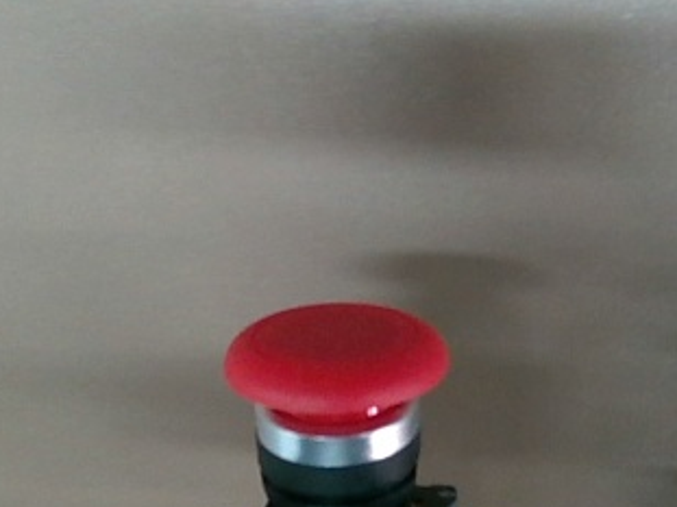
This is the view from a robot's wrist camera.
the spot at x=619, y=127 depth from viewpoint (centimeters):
21
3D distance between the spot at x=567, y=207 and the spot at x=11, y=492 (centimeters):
19
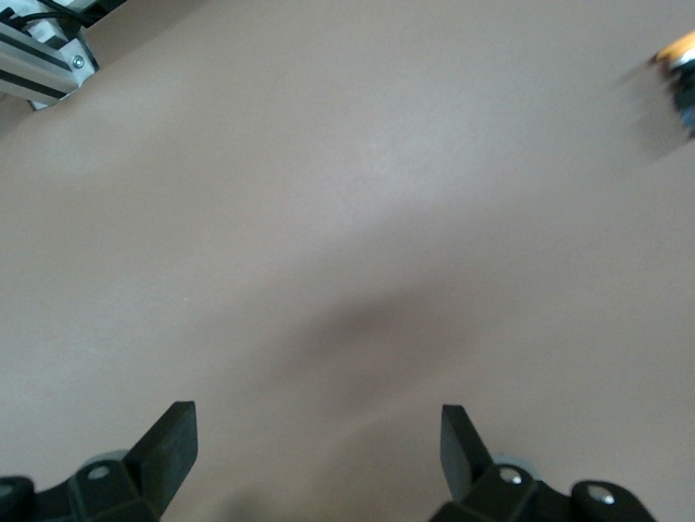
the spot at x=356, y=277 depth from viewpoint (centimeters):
41
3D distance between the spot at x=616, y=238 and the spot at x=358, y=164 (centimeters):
25
